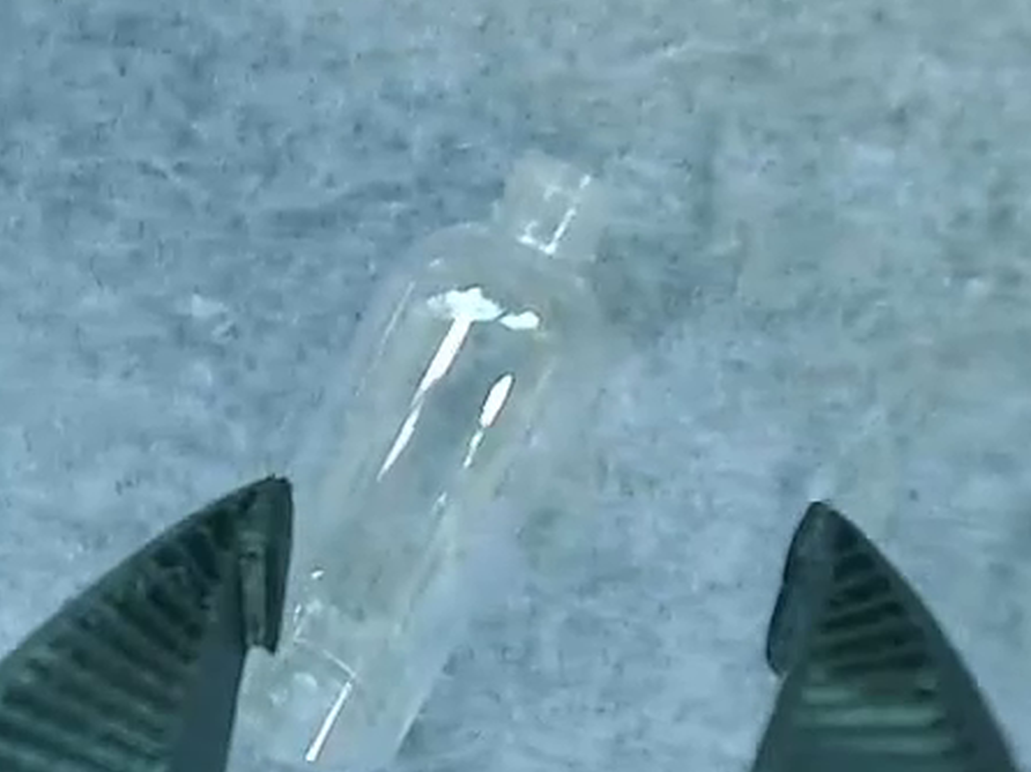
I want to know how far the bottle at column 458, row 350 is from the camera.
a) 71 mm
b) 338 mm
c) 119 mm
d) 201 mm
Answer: d)
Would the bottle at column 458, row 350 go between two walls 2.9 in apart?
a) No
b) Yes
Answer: b)
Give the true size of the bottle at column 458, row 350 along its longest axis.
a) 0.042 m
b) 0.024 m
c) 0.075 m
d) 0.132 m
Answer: d)
